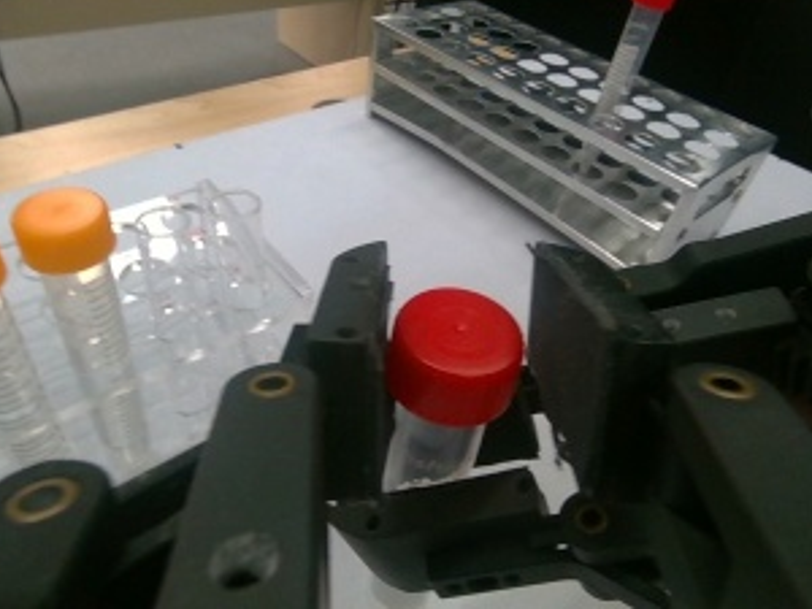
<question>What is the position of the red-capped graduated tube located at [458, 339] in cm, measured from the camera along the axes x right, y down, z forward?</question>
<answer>(0.9, 0.9, 9.5)</answer>
